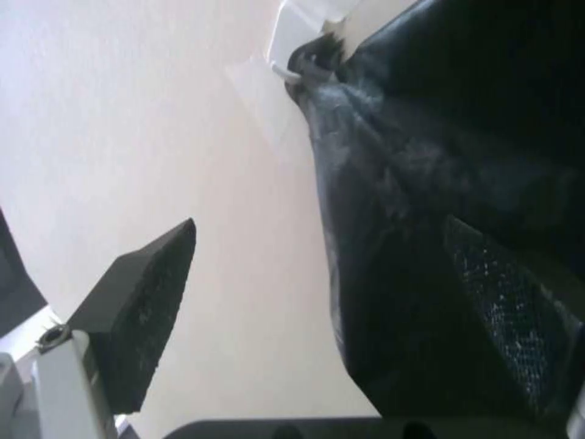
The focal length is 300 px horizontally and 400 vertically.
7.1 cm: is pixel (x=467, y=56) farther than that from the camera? Yep
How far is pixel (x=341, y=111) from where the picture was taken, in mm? ~210 mm
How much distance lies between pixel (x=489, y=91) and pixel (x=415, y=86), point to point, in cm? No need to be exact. ~4 cm
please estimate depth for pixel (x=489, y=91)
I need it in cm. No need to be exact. ~17 cm
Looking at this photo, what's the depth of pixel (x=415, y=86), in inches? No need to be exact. ~7 in
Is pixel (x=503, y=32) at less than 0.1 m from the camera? Nope
